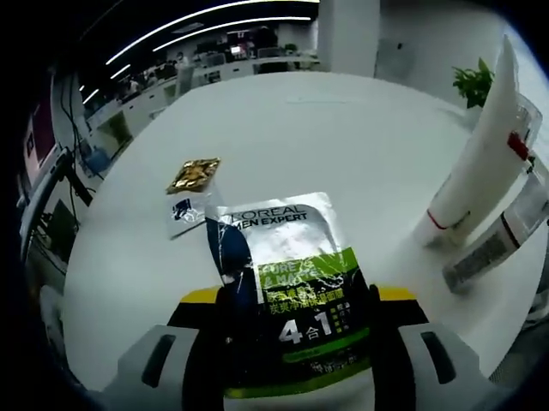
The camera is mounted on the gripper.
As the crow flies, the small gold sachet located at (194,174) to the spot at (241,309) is 17.8 centimetres.
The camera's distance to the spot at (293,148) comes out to 23.4 centimetres.
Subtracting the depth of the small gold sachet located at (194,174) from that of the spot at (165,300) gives -9.6 centimetres.
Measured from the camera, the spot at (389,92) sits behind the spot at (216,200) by 34.9 centimetres.
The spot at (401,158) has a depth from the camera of 22.4 centimetres.
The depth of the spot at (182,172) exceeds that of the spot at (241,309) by 10.4 centimetres.
